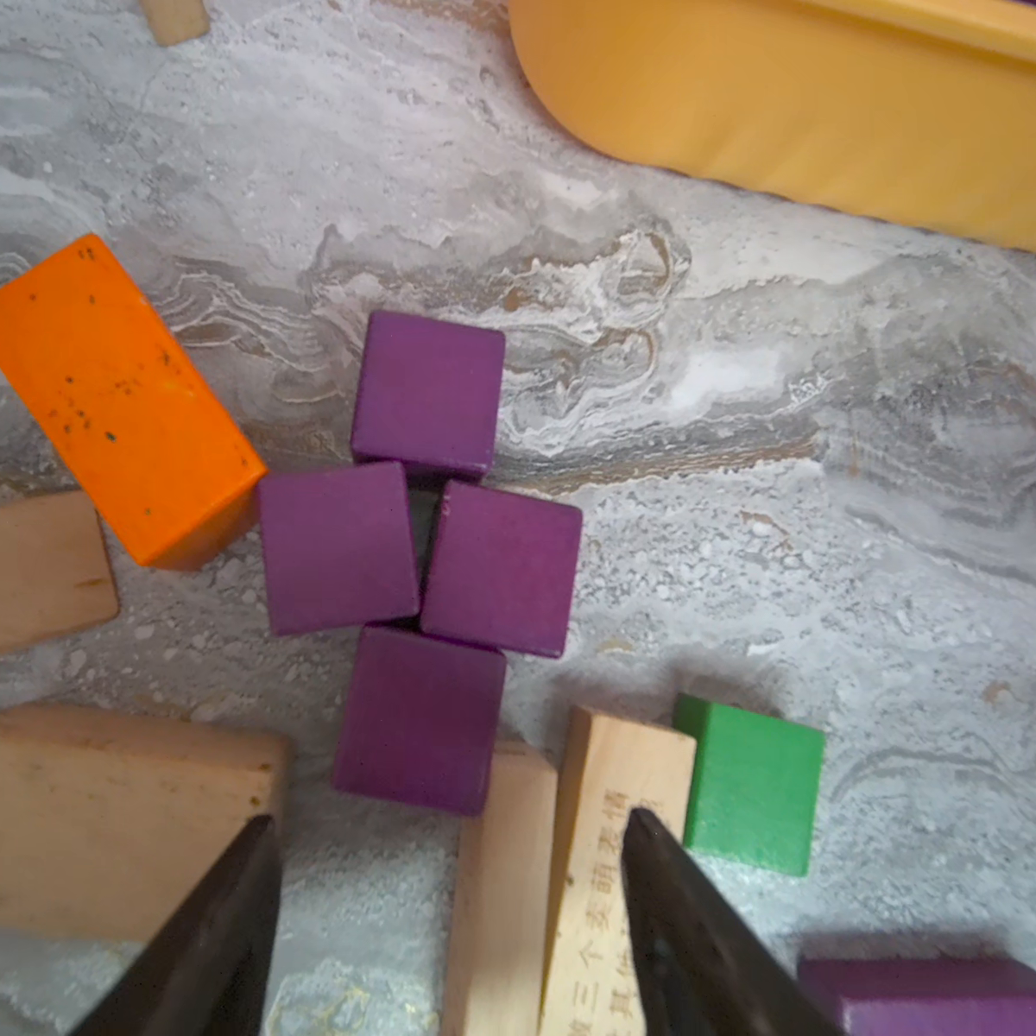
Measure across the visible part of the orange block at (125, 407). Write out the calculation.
Actual size ≈ 3.0 cm
Edge pixels: (59, 454), (191, 361)
Size in pixels = √((191 - 59)² + (454 - 361)²) = 161 px
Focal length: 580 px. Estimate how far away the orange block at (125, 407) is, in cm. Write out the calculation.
Depth = focal length × actual size / size in pixels = 580 × 3.0 / 161 = 10.8 cm
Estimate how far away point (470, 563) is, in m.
0.116
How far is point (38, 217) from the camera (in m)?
0.146
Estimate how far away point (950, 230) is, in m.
0.164
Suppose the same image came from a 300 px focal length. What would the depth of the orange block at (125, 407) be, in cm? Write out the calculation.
Depth = focal length × actual size / size in pixels = 300 × 3.0 / 161 = 5.6 cm
